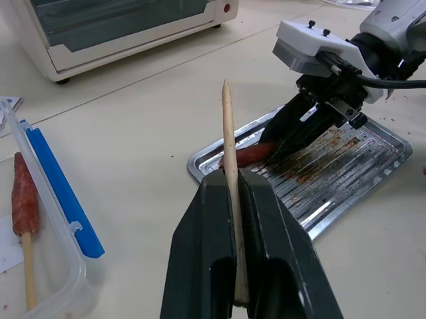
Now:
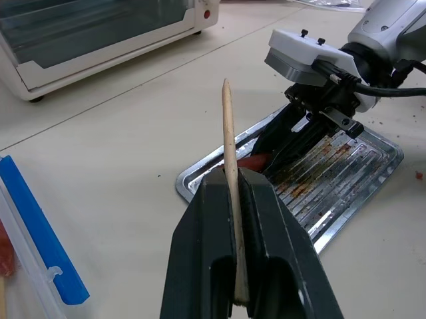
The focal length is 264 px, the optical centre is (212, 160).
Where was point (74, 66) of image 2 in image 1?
[99, 51]
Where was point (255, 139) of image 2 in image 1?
[264, 127]
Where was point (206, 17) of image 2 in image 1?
[225, 11]
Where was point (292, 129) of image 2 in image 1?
[300, 119]
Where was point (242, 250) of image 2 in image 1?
on the gripper
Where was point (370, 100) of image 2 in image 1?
[377, 92]
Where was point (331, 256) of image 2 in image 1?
[331, 239]
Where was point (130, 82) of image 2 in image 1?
[150, 69]
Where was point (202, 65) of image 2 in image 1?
[219, 57]
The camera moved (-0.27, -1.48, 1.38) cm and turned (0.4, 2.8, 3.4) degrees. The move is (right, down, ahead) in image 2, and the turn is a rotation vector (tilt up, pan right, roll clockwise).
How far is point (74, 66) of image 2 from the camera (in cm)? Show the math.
In image 1: (99, 51)
Lens distortion: small
Without the rotation = (99, 51) rotated by (-0.4, -2.8, -3.4) degrees = (77, 58)
Disparity in y = 58 - 66 = -8 px, too small to triangulate
Depth ≈ 31.9 cm
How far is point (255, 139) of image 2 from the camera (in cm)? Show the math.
In image 1: (264, 127)
Lens distortion: small
Without the rotation = (264, 127) rotated by (-0.4, -2.8, -3.4) degrees = (249, 127)
Disparity in y = 127 - 139 = -12 px
Pixels from centre = 127 - 160 = -33 px
Depth = (focal length * move down - pixels from centre * move ahead) / disparity = (264 * (-1.48) - (-33) * 1.38) / (-12) = (-390.72 - (-45.54)) / (-12) = -345.18 / (-12) = 28.8 cm
